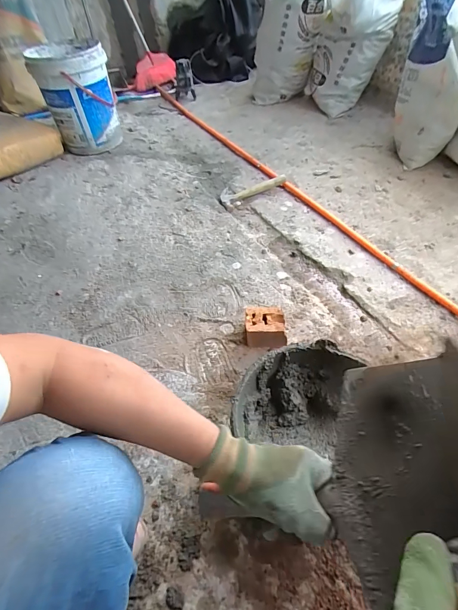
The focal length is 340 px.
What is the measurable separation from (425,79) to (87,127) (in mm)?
1306

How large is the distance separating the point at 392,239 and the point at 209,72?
169.3cm

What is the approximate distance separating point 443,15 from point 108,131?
4.233 feet

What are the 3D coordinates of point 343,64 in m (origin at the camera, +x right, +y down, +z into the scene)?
(0.560, -1.182, 1.645)

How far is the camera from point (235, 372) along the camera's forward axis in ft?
2.556

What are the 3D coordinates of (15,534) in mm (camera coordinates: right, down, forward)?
(-160, 171, 251)

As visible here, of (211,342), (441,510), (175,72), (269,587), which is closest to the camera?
(441,510)

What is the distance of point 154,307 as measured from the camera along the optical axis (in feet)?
2.976

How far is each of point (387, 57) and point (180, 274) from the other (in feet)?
5.302

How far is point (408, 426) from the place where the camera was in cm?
32.8

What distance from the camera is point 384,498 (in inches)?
12.27

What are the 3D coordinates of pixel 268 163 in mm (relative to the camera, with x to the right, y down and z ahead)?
(168, -610, 1446)

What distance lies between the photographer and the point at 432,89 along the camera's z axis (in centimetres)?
126.3

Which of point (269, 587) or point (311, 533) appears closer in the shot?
point (311, 533)

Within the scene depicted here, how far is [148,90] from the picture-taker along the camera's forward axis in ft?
6.154

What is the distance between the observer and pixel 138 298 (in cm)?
92.8

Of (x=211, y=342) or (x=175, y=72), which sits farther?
(x=175, y=72)

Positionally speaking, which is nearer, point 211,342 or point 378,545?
point 378,545

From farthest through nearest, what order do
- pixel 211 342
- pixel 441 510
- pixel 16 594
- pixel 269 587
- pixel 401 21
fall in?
pixel 401 21, pixel 211 342, pixel 269 587, pixel 441 510, pixel 16 594

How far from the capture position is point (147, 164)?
139.3cm

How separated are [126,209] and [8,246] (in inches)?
15.44

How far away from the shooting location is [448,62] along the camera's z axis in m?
1.173

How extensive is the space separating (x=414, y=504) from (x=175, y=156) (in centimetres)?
149.0
